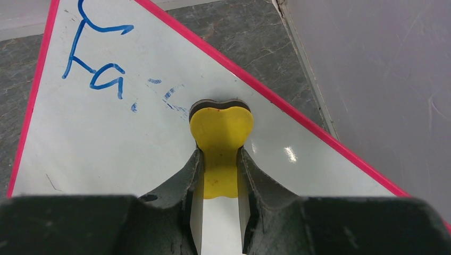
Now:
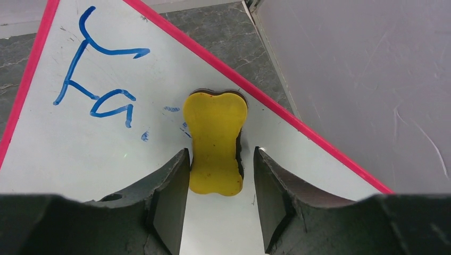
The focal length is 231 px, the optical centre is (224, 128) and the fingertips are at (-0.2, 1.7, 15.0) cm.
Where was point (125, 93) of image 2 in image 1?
[116, 67]
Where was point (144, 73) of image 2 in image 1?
[130, 48]
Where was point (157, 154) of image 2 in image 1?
[144, 124]
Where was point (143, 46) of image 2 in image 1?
[128, 23]
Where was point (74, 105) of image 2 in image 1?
[77, 78]
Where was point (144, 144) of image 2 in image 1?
[133, 115]
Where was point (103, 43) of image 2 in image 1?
[97, 22]
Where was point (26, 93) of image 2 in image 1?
[42, 68]
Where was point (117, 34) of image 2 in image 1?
[107, 13]
